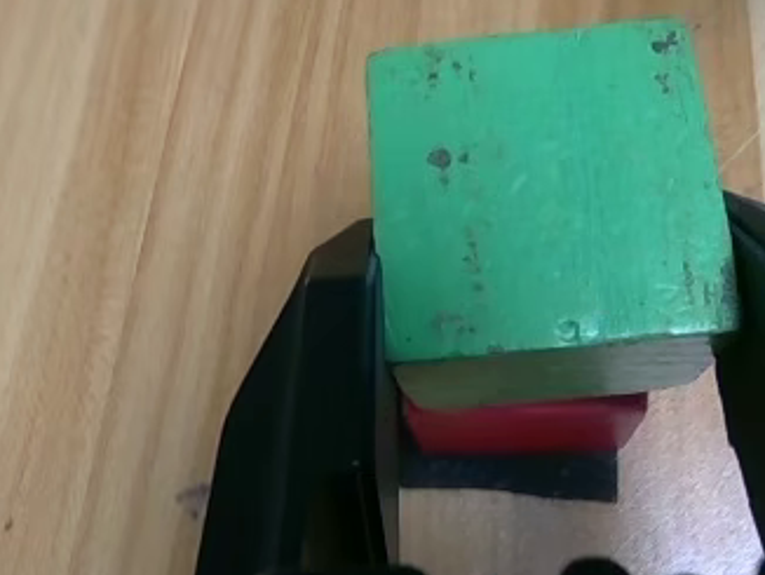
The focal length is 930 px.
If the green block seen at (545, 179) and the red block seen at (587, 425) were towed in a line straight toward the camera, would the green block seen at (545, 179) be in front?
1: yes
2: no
1: yes
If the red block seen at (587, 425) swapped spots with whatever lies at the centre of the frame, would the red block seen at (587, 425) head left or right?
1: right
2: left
2: left
